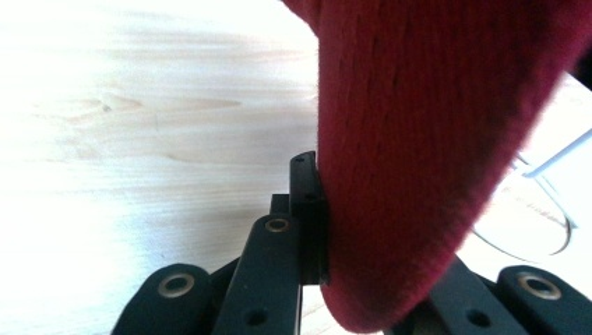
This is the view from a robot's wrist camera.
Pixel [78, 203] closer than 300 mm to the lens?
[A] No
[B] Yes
B
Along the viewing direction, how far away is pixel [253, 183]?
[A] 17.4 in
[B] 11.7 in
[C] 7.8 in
C
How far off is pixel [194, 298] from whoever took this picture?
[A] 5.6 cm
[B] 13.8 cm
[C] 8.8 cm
A
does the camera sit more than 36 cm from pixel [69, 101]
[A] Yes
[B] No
B
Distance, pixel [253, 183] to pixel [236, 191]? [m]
0.013 m
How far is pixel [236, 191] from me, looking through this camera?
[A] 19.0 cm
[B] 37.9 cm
A
